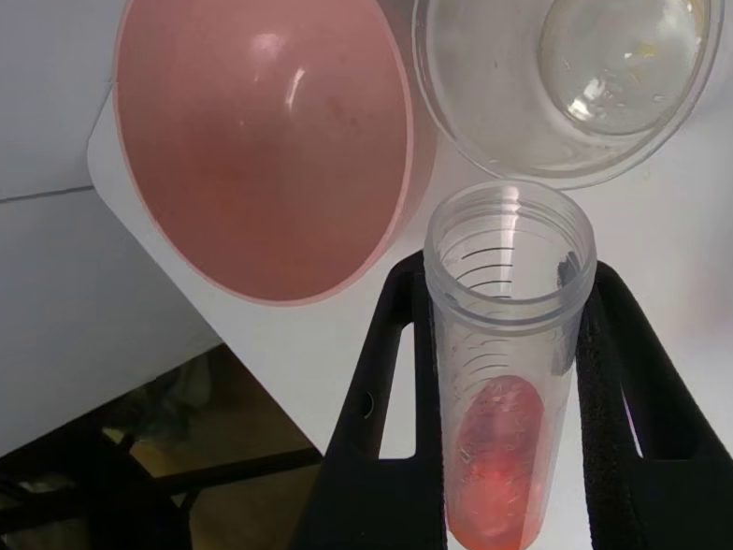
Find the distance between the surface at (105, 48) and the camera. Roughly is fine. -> 0.37 m.
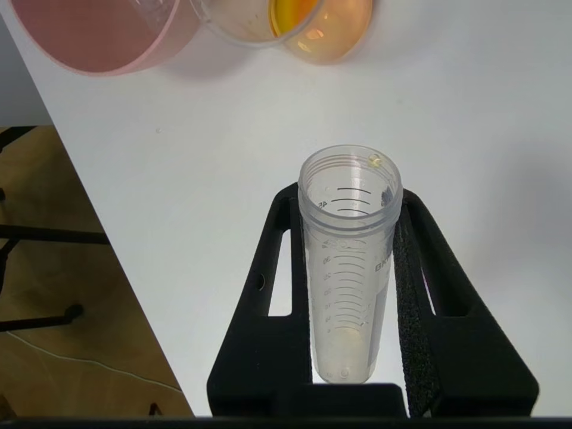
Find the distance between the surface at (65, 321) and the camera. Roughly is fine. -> 1.55 m.
